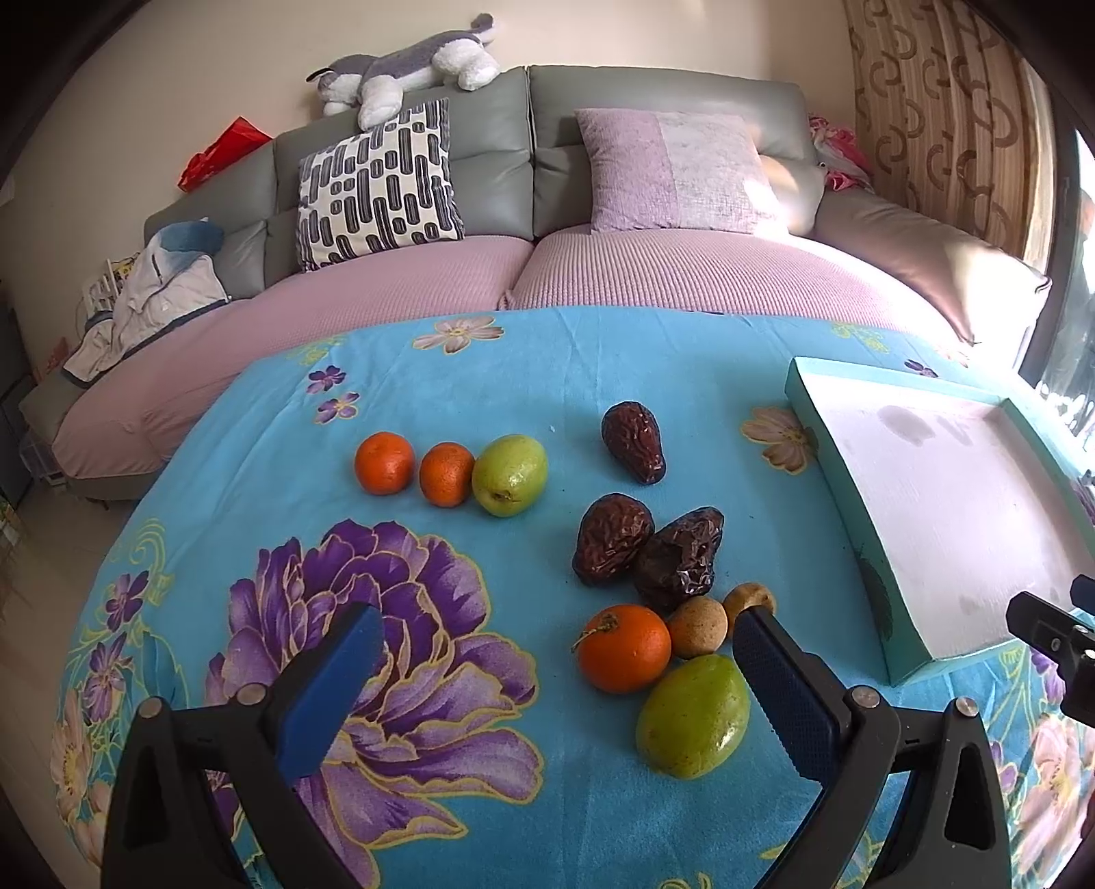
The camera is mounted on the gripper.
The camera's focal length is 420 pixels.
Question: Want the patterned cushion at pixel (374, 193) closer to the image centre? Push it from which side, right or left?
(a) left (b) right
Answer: (a) left

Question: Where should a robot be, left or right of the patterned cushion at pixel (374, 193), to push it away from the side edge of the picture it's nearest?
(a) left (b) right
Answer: (a) left

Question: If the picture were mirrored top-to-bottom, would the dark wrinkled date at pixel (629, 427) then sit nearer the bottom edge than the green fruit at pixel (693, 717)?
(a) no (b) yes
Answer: (b) yes

